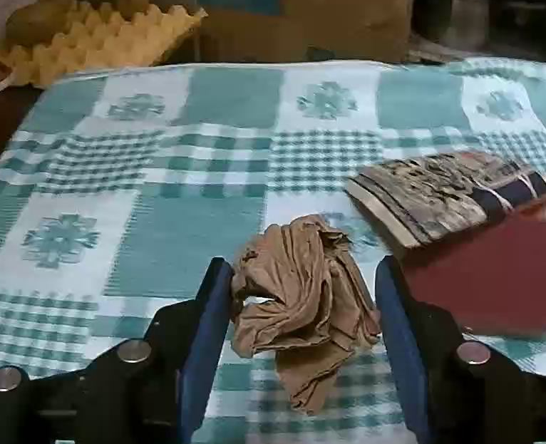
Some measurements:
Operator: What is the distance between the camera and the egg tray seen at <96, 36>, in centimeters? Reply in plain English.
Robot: The egg tray seen at <96, 36> has a depth from the camera of 59.2 centimeters.
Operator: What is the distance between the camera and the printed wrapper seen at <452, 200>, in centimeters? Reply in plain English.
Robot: The printed wrapper seen at <452, 200> has a depth from the camera of 19.8 centimeters.
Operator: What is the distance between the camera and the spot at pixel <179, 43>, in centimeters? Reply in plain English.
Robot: The spot at pixel <179, 43> has a depth from the camera of 62.1 centimeters.
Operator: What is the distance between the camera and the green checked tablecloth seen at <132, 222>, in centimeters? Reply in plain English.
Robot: The green checked tablecloth seen at <132, 222> has a depth from the camera of 25.3 centimeters.
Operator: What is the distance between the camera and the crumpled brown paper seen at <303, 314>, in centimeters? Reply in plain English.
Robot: The crumpled brown paper seen at <303, 314> has a depth from the camera of 11.4 centimeters.
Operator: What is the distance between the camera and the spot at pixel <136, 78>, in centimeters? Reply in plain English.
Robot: The spot at pixel <136, 78> has a depth from the camera of 37.7 centimeters.
